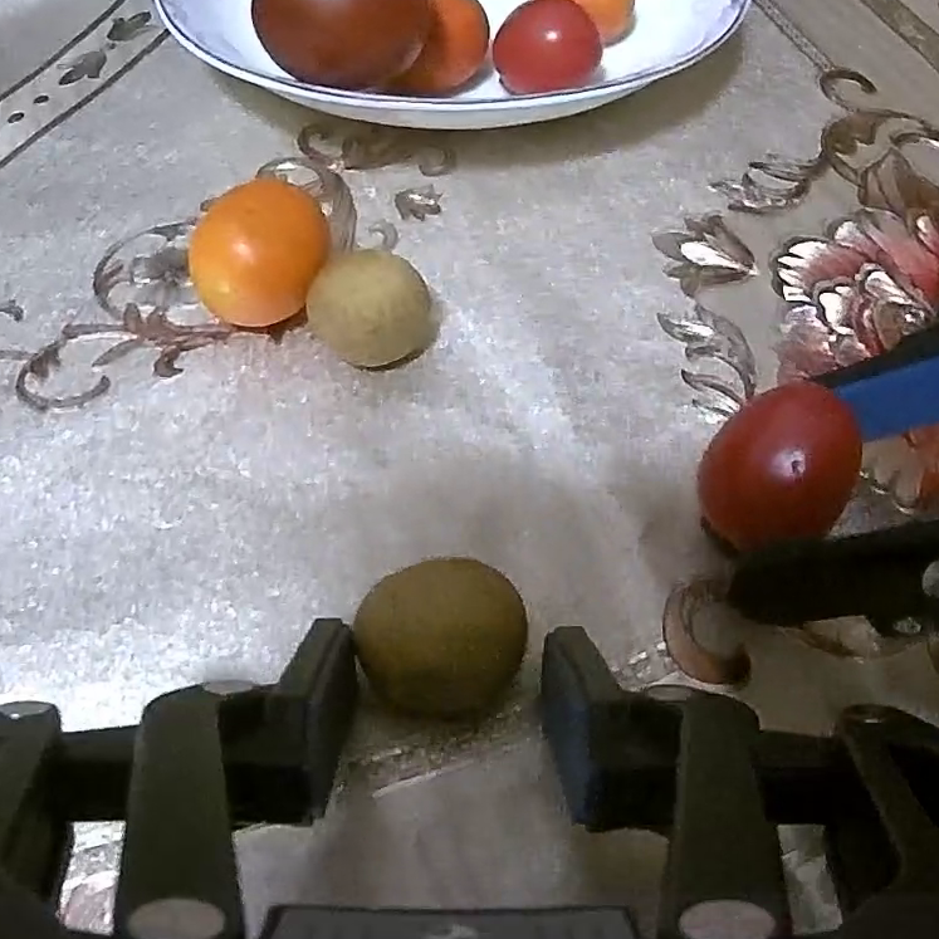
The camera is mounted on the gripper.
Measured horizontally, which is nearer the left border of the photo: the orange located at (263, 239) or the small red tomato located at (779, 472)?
the orange
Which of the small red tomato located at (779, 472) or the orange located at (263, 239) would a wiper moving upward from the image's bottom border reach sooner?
the small red tomato
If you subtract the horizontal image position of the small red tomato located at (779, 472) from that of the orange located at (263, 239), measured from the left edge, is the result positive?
no
